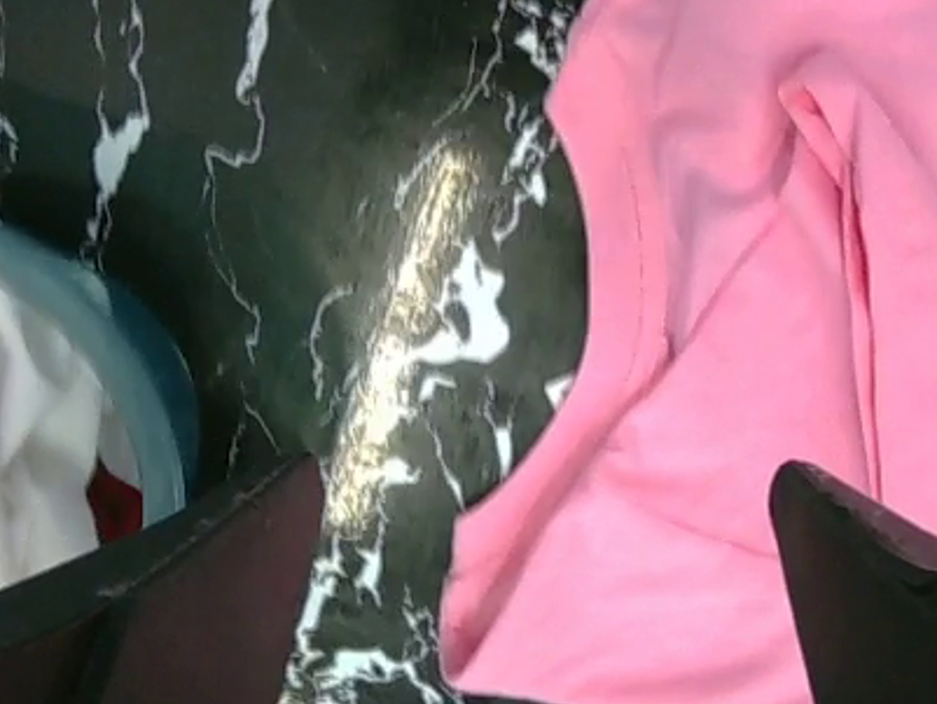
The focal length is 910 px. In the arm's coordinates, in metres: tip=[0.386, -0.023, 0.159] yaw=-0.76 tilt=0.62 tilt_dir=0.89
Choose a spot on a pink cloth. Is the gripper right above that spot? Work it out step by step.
Pink cloth: pixel (924, 106)
Going straight down, the gripper lands at: (577, 310)
Offset right in the picture ≈ 0.099 m
Offset up in the picture ≈ 0.064 m
Picture right, in the arm's axes = (cos(yaw), sin(yaw)) = (cos(-0.76), sin(-0.76)) = (0.725, -0.689)
Picture up, in the arm's axes = (-sin(yaw), cos(yaw)) = (0.689, 0.725)
Move = offset right × picture right + offset up × picture up = 0.099 × (0.725, -0.689) + 0.064 × (0.689, 0.725) = (0.116, -0.022) m
Goal = tip + move = (0.386, -0.023) + (0.116, -0.022) = (0.502, -0.045) m
Distance to move = √(0.116² + (-0.022)²) = 0.118 m
Lined up (within 0.02 m)? 0.118 ≥ 0.02, so no
